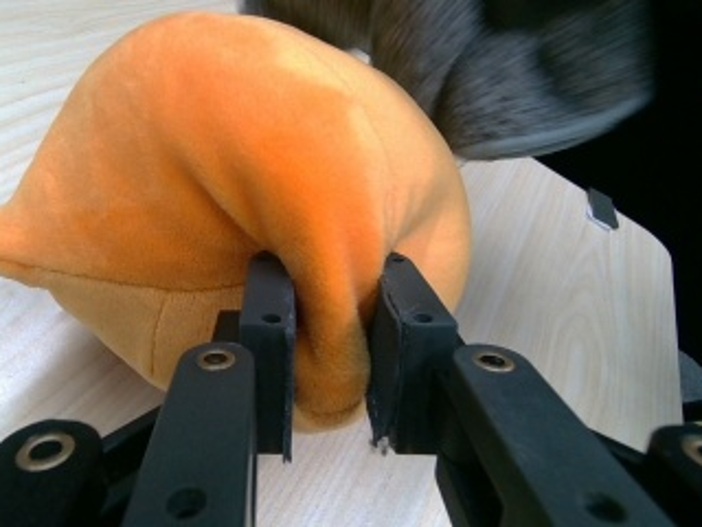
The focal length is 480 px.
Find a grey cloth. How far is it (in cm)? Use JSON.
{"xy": [525, 82], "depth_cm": 15.6}
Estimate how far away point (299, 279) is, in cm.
8.8
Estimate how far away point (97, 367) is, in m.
0.17
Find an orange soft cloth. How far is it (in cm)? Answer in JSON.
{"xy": [235, 148], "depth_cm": 8.3}
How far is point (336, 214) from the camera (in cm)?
8.3
